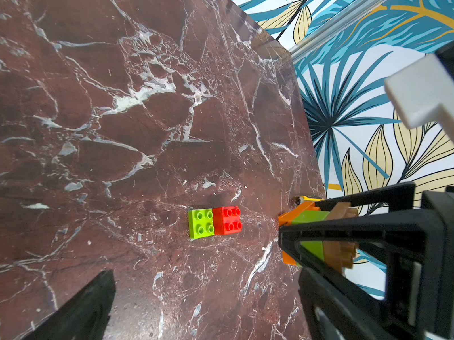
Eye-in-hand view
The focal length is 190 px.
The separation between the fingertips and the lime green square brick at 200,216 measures 141 mm.
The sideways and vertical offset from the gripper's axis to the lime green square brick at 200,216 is 7 mm to the left and 67 mm down.
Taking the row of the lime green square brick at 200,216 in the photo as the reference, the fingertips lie below it.
